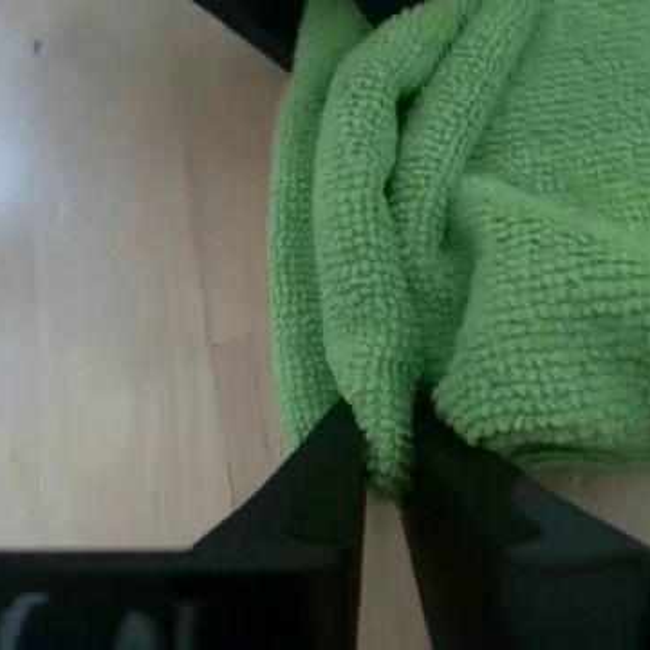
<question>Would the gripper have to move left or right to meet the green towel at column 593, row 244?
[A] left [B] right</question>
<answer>B</answer>
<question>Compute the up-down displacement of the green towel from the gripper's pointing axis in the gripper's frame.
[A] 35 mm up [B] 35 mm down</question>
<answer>A</answer>
